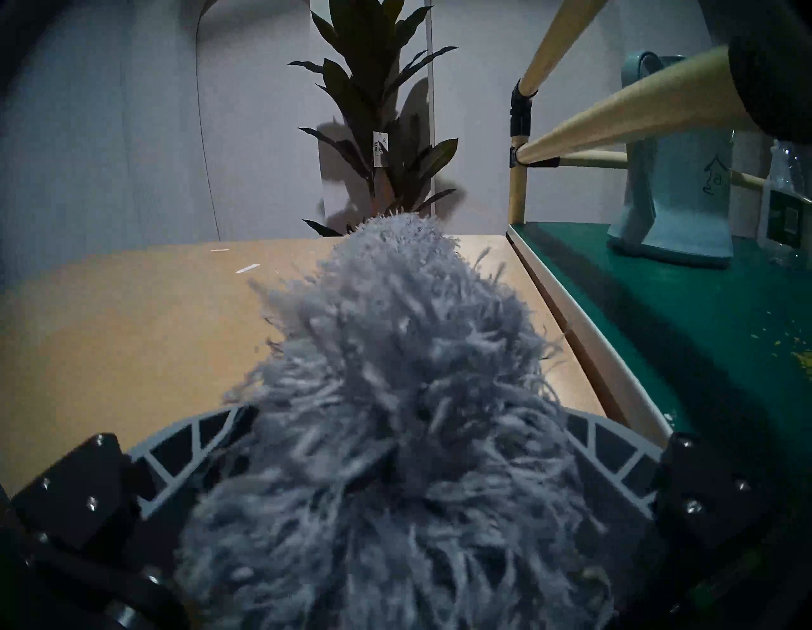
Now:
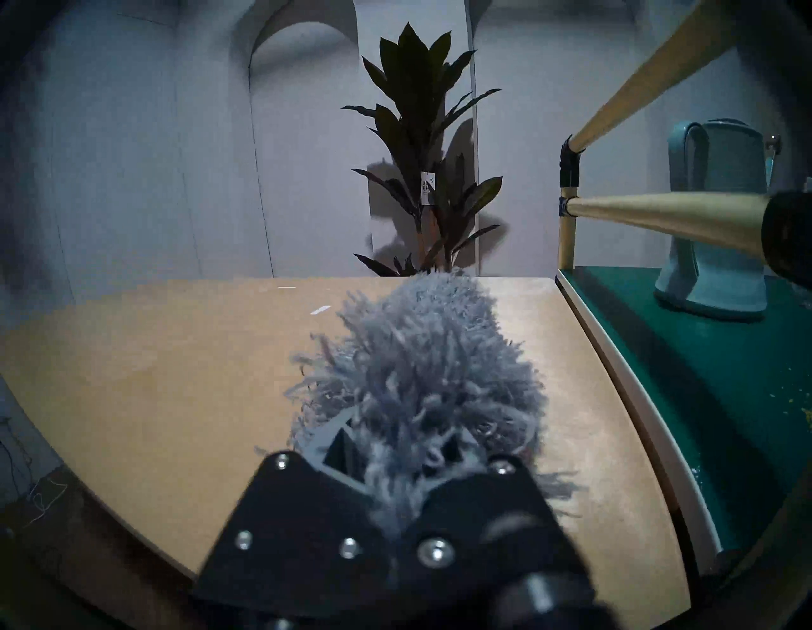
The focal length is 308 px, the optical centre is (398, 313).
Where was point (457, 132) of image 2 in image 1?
[412, 91]
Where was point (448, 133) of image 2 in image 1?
[403, 92]
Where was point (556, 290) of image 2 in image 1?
[508, 246]
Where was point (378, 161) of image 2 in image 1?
[329, 121]
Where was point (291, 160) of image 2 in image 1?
[237, 123]
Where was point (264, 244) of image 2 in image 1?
[210, 215]
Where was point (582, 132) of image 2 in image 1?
[530, 68]
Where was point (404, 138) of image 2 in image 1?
[355, 96]
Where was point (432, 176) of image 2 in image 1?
[384, 136]
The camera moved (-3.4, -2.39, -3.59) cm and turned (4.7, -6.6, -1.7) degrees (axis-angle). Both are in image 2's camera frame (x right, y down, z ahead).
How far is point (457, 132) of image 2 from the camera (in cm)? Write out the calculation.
Match in image 1: (412, 91)
Lens distortion: too large to triangulate
Depth: about 124.4 cm
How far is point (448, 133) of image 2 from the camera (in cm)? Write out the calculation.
Match in image 1: (403, 92)
Lens distortion: too large to triangulate
Depth: about 125.5 cm
